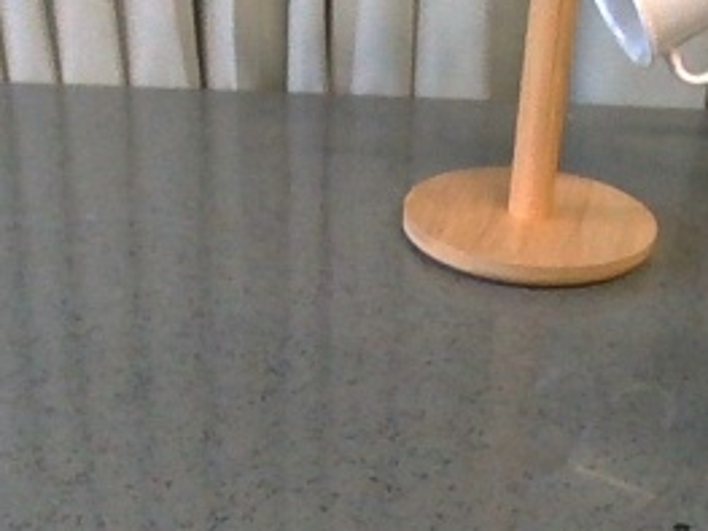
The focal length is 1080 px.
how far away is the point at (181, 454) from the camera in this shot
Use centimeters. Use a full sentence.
In camera coordinates, the point at (181, 454) has a depth of 37.5 cm.
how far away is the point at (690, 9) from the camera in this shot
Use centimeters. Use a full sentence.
In camera coordinates, the point at (690, 9) has a depth of 48.7 cm.
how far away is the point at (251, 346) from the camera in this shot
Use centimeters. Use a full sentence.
In camera coordinates, the point at (251, 346) has a depth of 44.8 cm.
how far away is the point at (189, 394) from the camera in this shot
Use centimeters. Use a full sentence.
In camera coordinates, the point at (189, 394) has a depth of 41.1 cm.
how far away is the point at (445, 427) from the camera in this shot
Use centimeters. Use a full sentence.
In camera coordinates, the point at (445, 427) has a depth of 39.7 cm.
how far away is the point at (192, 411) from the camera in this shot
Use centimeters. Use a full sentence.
In camera coordinates, the point at (192, 411) has a depth of 40.1 cm.
